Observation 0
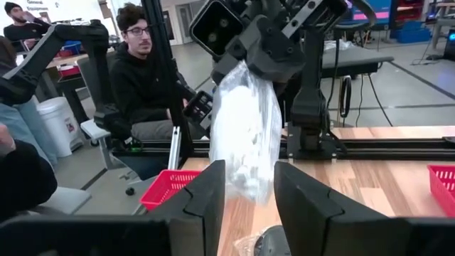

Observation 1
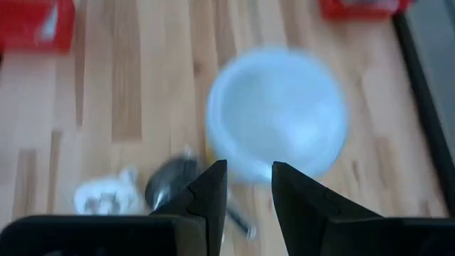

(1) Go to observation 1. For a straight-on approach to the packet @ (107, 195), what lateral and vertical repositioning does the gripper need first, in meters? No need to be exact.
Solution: left 0.17, down 0.13
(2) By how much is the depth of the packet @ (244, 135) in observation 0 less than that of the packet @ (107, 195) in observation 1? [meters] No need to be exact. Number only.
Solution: 0.15
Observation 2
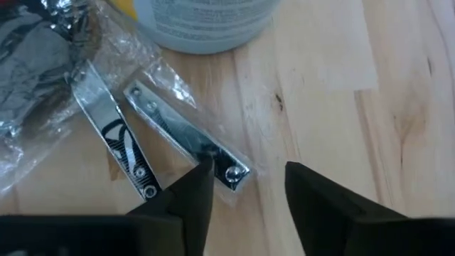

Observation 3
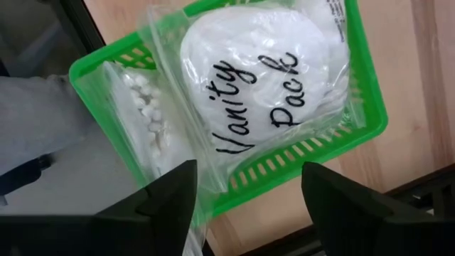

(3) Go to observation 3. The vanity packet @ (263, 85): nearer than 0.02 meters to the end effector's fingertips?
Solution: no
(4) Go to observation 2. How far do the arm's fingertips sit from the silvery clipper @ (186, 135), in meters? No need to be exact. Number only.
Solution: 0.04
